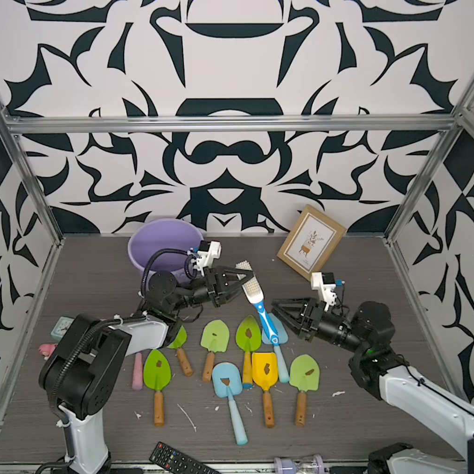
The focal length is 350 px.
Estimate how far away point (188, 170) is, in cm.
107.0
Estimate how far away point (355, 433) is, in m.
0.831
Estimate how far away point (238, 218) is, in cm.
122.2
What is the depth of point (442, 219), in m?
1.012
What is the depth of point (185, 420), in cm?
84.7
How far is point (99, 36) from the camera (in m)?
0.795
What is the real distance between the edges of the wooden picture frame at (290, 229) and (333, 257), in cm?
15.5
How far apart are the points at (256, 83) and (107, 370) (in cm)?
76.4
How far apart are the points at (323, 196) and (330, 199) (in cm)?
2.7
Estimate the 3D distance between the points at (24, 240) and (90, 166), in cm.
30.3
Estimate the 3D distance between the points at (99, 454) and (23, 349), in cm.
51.1
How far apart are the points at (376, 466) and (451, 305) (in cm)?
53.9
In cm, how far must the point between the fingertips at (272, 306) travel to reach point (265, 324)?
4.1
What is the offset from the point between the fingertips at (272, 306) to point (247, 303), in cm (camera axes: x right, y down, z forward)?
-5.1, -0.4, 0.6
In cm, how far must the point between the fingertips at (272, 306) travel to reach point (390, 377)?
25.6
